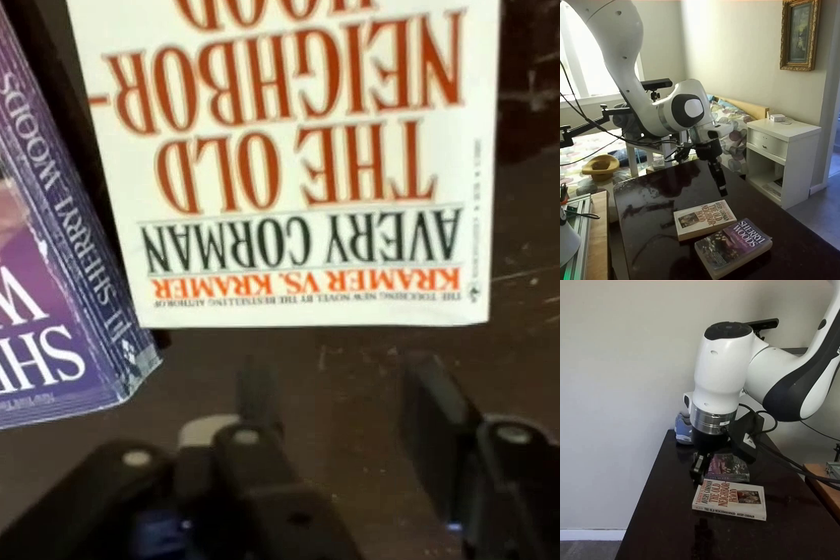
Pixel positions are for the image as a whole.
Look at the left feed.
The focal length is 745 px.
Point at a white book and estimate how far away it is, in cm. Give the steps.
Location: (297, 143)
Edge pixels: (95, 134), (494, 134)
Size in the image = 494 - 95 = 399 px
True size ≈ 10.9 cm
Depth = focal length · true size / size in the image = 745 · 10.9 / 399 = 20.4 cm
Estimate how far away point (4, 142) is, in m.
0.214
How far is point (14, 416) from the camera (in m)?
0.262
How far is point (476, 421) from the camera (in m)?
0.135
